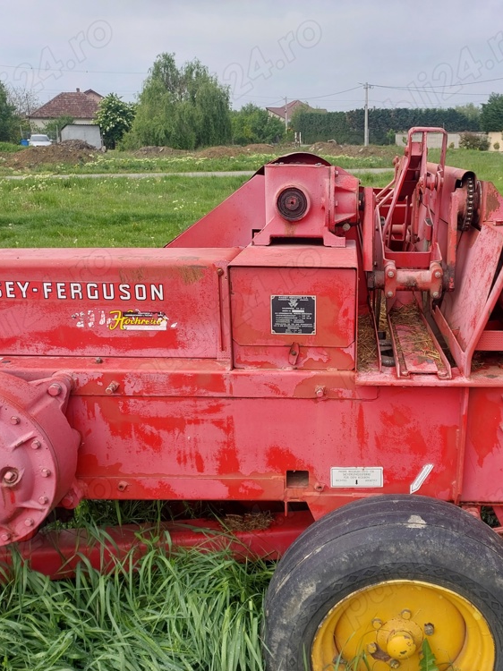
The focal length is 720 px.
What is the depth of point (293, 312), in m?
1.780
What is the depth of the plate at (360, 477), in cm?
186.6
